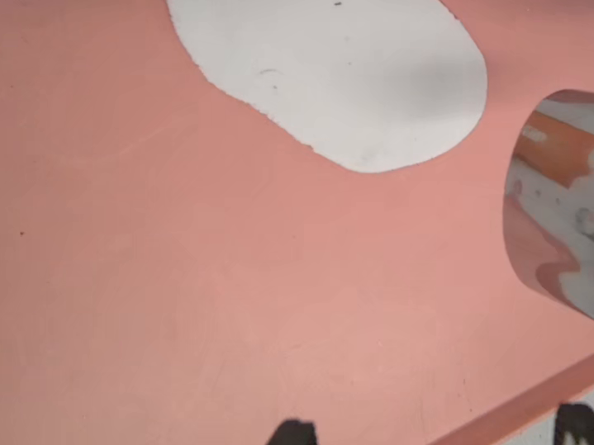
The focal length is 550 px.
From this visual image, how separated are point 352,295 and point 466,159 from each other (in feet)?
0.263

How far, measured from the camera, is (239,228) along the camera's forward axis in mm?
237

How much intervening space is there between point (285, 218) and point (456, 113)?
0.300 ft

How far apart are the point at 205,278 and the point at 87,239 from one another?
0.147 ft

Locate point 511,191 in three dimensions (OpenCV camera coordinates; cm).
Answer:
(7.1, -0.9, 17.5)

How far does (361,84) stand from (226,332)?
0.363ft

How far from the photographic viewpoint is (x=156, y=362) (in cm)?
24.1

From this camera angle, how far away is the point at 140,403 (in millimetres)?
244

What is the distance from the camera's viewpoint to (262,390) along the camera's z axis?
25.7 centimetres

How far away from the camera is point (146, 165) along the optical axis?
221 millimetres

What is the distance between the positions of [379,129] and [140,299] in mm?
114

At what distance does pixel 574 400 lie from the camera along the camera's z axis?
1.006 ft

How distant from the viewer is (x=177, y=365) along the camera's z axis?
0.801ft

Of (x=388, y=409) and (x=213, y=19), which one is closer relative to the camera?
(x=213, y=19)

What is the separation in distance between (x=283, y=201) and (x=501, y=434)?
0.544ft

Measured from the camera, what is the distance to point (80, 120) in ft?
0.693

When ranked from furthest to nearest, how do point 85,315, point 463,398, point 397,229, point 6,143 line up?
point 463,398
point 397,229
point 85,315
point 6,143

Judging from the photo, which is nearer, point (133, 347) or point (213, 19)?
point (213, 19)

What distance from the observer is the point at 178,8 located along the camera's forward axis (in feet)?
0.685

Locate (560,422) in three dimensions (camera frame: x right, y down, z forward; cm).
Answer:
(4.3, 3.0, 8.9)

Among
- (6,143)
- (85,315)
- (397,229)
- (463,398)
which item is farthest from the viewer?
(463,398)

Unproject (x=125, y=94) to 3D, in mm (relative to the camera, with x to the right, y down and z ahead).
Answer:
(-61, -45, 213)

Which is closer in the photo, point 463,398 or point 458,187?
point 458,187
